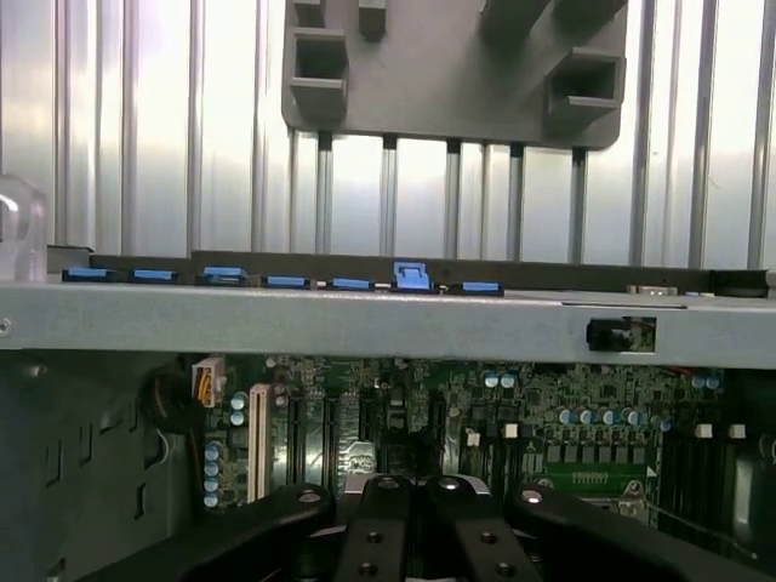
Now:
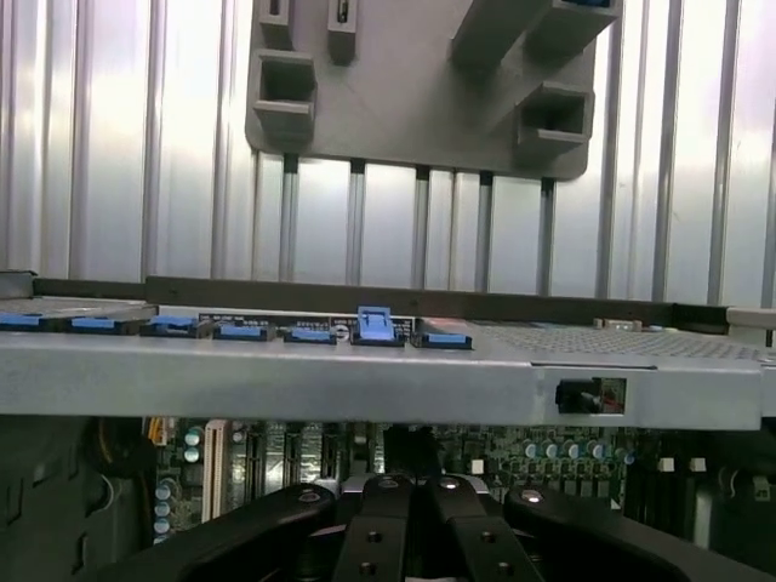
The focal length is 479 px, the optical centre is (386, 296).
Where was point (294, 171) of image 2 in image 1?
[328, 148]
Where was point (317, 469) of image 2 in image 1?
[355, 433]
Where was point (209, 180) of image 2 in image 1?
[248, 159]
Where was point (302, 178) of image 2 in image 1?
[336, 155]
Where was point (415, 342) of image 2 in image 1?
[449, 290]
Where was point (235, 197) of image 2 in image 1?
[273, 174]
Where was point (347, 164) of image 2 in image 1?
[379, 139]
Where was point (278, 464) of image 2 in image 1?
[317, 429]
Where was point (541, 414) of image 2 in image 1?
[572, 352]
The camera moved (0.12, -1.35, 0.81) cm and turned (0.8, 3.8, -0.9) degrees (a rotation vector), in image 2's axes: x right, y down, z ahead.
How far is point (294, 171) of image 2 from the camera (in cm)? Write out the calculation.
Match in image 1: (328, 148)
Lens distortion: small
Corrected for the turn = (328, 148) rotated by (-0.8, -3.8, 0.9) degrees = (298, 153)
Disparity in y = 153 - 171 = -18 px
Pixels from centre = 153 - 296 = -143 px
Depth = (focal length × move down - pixels from centre × move ahead) / disparity = (479 × (-1.35) - (-143) × 0.81) / (-18) = (-646.65 - (-115.83)) / (-18) = -530.82 / (-18) = 29.5 cm
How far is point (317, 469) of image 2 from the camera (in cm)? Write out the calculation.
Match in image 1: (355, 433)
Lens distortion: small
Corrected for the turn = (355, 433) rotated by (-0.8, -3.8, 0.9) degrees = (320, 440)
Disparity in y = 440 - 469 = -29 px
Pixels from centre = 440 - 296 = 144 px
Depth = (focal length × move down - pixels from centre × move ahead) / disparity = (479 × (-1.35) - 144 × 0.81) / (-29) = (-646.65 - 116.64) / (-29) = -763.29 / (-29) = 26.3 cm
